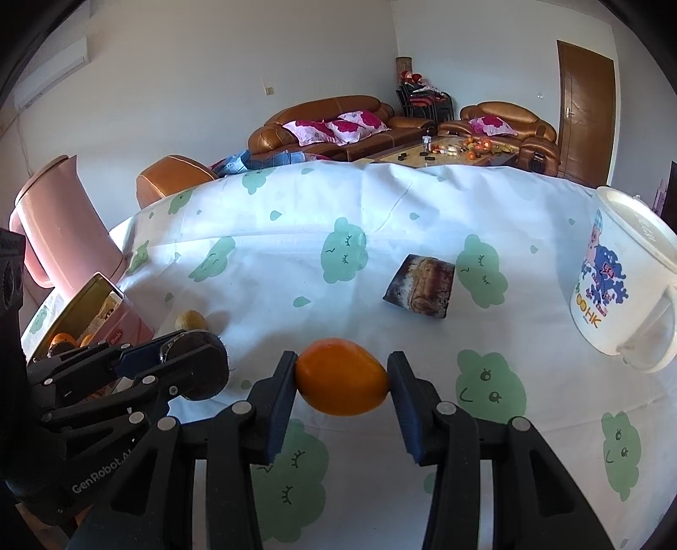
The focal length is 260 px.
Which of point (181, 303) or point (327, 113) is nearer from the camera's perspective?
point (181, 303)

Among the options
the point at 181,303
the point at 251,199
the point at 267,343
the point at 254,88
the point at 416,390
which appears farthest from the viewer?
the point at 254,88

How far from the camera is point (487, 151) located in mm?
1421

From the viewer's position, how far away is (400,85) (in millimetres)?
2889

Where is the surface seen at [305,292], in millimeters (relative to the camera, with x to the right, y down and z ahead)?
(-29, 1, 206)

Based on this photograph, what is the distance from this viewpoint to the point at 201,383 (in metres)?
0.120

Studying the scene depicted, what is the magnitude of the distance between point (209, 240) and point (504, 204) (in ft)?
1.032

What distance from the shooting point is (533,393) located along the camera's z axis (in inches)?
4.45

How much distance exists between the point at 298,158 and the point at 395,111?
9.622 feet

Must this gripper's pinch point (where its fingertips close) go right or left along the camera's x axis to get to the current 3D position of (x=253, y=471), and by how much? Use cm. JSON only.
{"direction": "left", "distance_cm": 4.8}

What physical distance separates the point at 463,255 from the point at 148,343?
0.792 ft

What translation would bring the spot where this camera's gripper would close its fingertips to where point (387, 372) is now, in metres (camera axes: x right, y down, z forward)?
(0.019, -0.001, -0.020)

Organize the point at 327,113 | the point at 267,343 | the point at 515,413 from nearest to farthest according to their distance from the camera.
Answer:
the point at 515,413
the point at 267,343
the point at 327,113

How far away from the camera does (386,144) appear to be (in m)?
2.232

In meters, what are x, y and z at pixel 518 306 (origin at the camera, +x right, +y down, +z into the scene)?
(0.132, 0.011, 0.161)

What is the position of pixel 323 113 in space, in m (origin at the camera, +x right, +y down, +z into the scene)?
(-0.193, -1.920, 2.321)

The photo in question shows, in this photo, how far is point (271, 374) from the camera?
15.5 cm

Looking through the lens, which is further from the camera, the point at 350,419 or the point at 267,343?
the point at 267,343

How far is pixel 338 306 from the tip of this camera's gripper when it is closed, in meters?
0.066

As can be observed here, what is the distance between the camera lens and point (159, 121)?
1484 millimetres

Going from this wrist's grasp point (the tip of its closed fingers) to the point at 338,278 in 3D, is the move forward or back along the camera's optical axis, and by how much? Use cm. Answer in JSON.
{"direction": "forward", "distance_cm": 8.3}

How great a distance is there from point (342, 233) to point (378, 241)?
35mm

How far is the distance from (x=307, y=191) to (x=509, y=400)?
0.247 m

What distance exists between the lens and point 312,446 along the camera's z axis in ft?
0.388

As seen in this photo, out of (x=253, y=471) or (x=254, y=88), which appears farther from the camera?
(x=254, y=88)

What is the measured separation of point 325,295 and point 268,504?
5.92 inches

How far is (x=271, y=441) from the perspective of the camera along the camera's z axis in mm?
68
